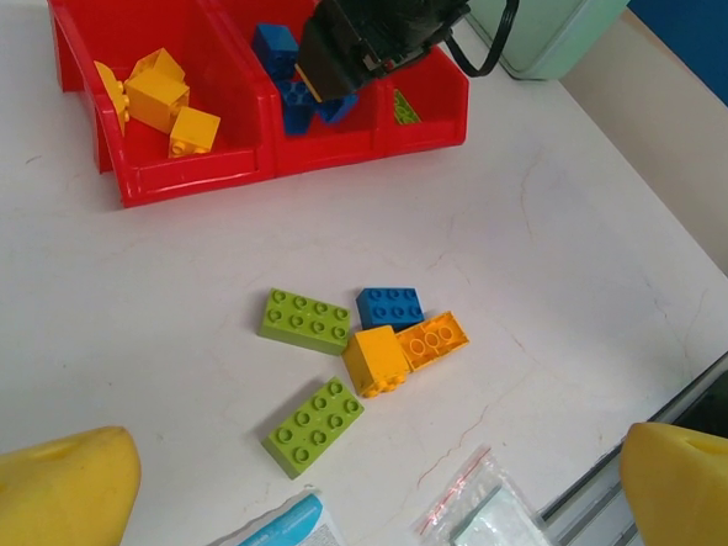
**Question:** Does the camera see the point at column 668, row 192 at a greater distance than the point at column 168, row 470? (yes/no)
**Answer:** yes

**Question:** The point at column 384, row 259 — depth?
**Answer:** around 439 millimetres

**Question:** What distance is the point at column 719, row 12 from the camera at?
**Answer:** around 659 millimetres

